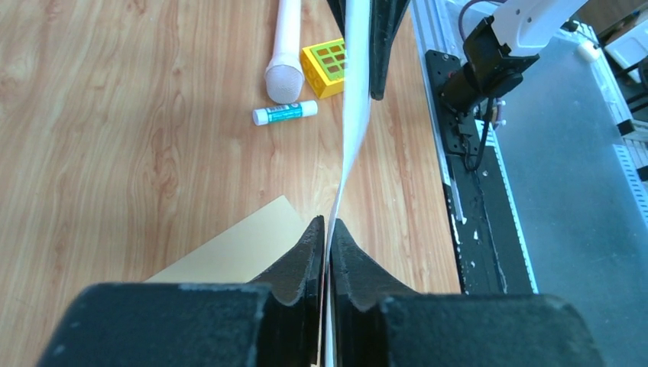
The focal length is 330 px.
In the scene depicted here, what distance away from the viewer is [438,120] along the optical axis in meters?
0.530

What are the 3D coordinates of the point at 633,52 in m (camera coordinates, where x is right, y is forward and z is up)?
(2.297, 2.481, 1.016)

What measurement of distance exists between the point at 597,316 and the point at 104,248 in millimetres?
664

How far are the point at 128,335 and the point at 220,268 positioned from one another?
32.7 cm

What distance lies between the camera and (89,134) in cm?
33.8

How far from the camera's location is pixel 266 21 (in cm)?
47.7

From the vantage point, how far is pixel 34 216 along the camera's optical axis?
0.298 metres

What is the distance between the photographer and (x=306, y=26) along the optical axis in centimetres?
50.0

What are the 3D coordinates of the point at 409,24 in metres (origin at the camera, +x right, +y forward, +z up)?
(0.143, 0.593, 0.292)

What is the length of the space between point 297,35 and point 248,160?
19.0 cm

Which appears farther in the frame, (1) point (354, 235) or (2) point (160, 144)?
(1) point (354, 235)

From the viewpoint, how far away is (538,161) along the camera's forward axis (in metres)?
0.581

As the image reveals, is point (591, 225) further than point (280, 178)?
Yes

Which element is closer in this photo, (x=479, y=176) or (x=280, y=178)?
(x=280, y=178)

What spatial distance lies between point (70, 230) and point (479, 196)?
50.8 cm

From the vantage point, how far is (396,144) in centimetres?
48.2

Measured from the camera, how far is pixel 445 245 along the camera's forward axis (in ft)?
1.471
